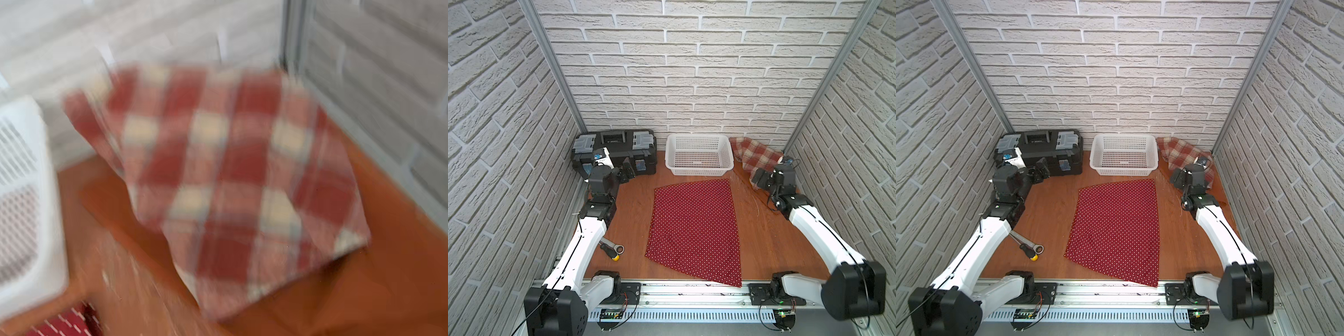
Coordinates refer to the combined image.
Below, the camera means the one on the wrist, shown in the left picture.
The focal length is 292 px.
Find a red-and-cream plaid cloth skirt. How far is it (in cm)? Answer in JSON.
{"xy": [225, 174], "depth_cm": 32.2}
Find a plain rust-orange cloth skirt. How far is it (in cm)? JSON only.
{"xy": [384, 305], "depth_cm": 26.5}
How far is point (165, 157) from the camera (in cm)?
33.0
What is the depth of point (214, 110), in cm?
36.2
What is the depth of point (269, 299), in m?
0.29
